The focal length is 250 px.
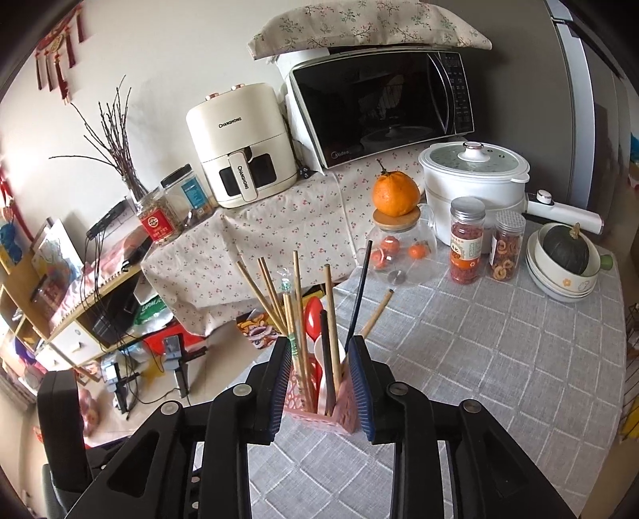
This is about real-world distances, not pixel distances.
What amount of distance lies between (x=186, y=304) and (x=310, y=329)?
0.57 metres

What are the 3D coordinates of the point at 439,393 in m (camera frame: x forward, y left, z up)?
(0.282, -0.160, -0.152)

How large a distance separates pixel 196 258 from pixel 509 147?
993 millimetres

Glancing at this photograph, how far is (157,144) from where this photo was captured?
1.987ft

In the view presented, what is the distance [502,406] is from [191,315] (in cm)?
78.1

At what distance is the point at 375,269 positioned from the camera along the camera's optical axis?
0.49 m

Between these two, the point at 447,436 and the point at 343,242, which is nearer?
the point at 447,436

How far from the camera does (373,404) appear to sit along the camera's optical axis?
2.91 inches

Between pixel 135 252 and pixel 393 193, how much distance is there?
28.06 inches

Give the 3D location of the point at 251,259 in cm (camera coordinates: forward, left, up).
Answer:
(63.3, 18.4, 5.6)

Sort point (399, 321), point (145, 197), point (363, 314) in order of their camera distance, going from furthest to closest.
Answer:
point (145, 197), point (363, 314), point (399, 321)

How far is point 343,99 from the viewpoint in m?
0.41

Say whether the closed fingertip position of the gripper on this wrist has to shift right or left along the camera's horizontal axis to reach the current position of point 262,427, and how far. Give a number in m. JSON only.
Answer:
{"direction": "left", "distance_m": 0.018}

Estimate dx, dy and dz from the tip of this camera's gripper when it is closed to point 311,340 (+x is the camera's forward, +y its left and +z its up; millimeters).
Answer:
(132, 12, -28)

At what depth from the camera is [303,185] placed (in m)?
0.57

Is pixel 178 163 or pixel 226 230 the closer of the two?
pixel 226 230

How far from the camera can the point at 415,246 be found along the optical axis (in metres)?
0.46

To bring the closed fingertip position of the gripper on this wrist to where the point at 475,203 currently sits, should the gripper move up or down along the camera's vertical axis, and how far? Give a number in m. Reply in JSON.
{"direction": "up", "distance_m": 0.156}

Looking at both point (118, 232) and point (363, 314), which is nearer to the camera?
point (363, 314)

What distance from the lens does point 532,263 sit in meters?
0.32

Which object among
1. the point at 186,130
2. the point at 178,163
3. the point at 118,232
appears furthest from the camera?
the point at 118,232

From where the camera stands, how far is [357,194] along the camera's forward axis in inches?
23.49

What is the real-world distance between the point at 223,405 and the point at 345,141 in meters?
0.54

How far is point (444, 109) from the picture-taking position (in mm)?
452

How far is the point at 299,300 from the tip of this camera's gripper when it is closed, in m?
0.12

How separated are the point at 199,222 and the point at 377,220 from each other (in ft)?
1.48

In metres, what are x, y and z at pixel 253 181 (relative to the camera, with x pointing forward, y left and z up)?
(0.481, 0.146, 0.213)
